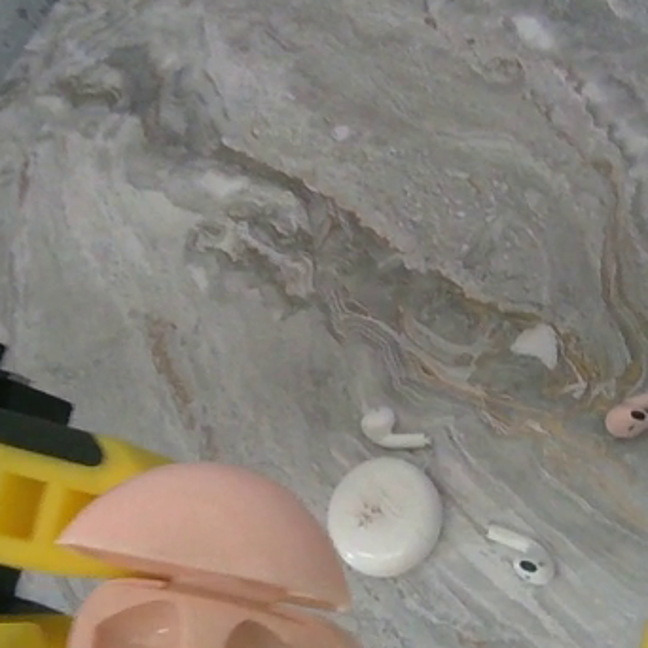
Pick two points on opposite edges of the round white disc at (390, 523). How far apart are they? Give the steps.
Actual size: about 4.8 cm
Edges: (343, 477), (425, 558)
Size in the image = sqrt((425 - 343)^2 + (558 - 477)^2) = 115 px
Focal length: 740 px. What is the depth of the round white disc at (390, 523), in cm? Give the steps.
Depth = focal length * actual size / size in the image = 740 * 4.8 / 115 = 30.9 cm
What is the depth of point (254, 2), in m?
0.502
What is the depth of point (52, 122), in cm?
55.9
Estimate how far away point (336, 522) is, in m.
0.313
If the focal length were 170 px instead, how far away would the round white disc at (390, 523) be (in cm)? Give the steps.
Depth = focal length * actual size / size in the image = 170 * 4.8 / 115 = 7.1 cm
